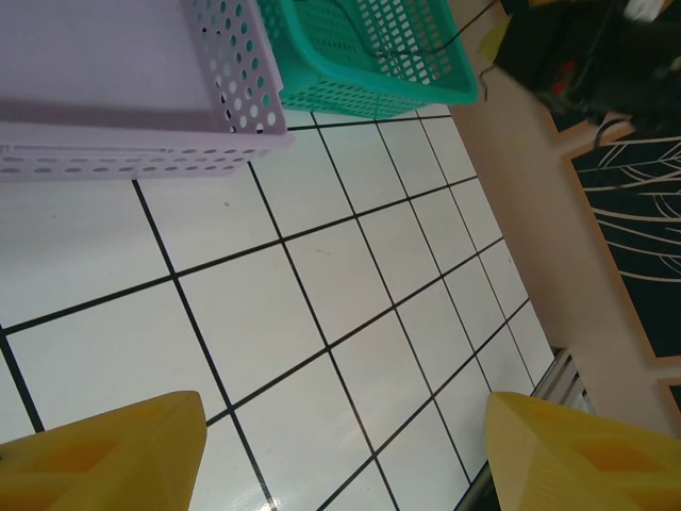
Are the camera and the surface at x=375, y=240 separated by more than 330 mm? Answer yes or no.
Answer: Yes
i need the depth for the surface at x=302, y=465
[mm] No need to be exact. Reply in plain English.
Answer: Estimated at 312 mm.
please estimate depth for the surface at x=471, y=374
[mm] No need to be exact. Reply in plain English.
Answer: Somewhere near 483 mm.
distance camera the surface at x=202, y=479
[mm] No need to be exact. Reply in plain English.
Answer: Depth: 265 mm.
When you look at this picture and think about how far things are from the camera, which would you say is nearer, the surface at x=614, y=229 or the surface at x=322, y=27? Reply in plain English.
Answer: The surface at x=322, y=27 is closer.
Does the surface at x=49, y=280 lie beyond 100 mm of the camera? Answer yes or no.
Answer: Yes
